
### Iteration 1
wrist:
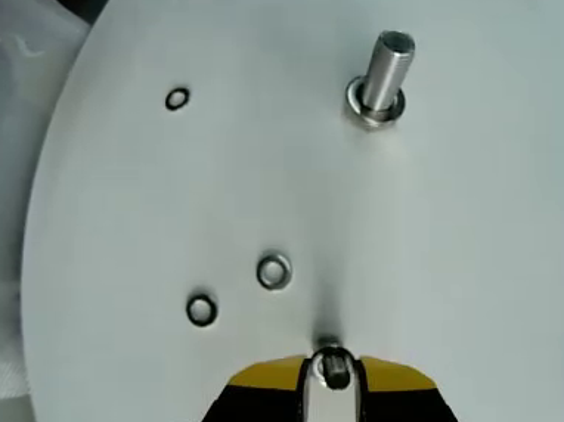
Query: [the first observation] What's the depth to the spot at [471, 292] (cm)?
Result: 15.4

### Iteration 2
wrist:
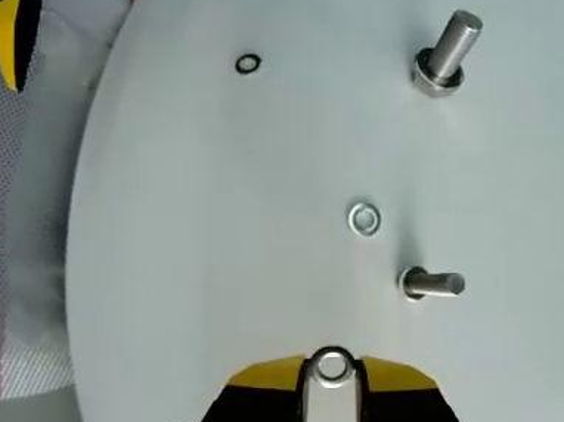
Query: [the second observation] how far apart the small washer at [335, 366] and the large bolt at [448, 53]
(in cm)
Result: 18.1
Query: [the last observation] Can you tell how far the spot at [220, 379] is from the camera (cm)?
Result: 16.4

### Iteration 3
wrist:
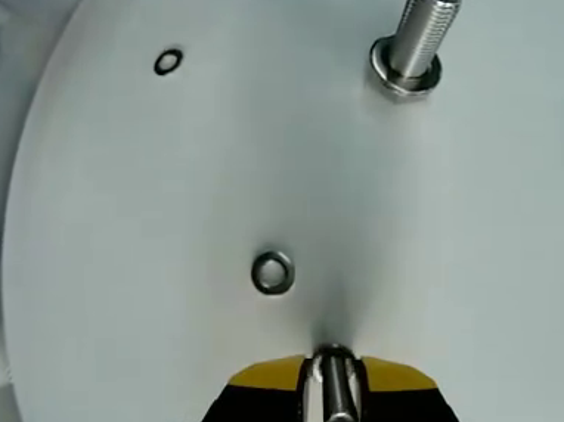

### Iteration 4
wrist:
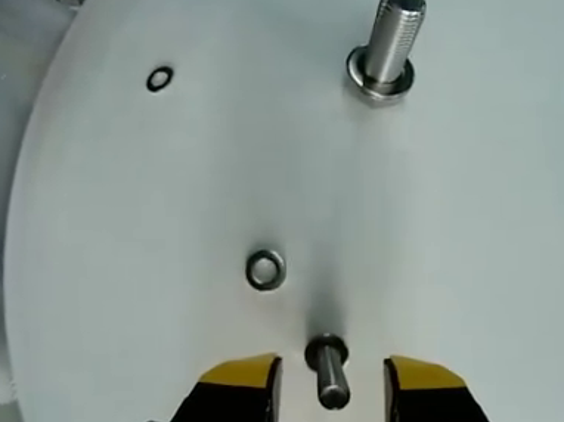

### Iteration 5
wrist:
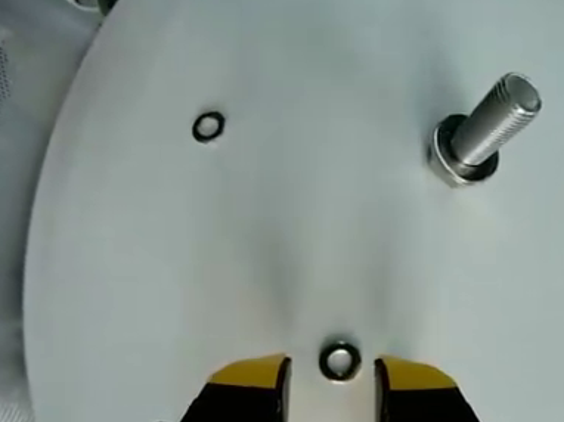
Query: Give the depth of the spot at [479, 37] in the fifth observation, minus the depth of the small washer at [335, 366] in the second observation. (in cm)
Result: 4.6
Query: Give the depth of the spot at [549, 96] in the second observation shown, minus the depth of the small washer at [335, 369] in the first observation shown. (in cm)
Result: 6.9
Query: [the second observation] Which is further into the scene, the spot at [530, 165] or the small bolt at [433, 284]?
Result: spot at [530, 165]
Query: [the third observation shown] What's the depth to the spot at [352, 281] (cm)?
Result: 13.1
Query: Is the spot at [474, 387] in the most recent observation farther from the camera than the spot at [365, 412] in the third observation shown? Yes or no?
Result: yes
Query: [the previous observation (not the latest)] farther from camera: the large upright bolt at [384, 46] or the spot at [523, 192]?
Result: spot at [523, 192]
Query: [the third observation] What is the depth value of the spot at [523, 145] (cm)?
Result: 13.1
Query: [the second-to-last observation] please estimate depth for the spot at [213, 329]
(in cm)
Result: 14.1
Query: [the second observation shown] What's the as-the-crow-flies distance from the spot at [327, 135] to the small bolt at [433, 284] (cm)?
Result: 10.9
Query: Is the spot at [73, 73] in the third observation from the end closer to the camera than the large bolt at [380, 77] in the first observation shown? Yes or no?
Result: no
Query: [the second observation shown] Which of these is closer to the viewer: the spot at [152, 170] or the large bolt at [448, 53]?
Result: large bolt at [448, 53]
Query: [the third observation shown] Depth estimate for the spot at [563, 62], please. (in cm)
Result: 13.7
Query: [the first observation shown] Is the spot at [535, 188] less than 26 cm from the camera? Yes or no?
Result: yes
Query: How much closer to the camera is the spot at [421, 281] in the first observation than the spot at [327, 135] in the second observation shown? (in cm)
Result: 3.0
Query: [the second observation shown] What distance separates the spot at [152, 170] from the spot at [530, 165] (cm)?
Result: 26.4
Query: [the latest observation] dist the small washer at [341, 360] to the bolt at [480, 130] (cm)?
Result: 11.4
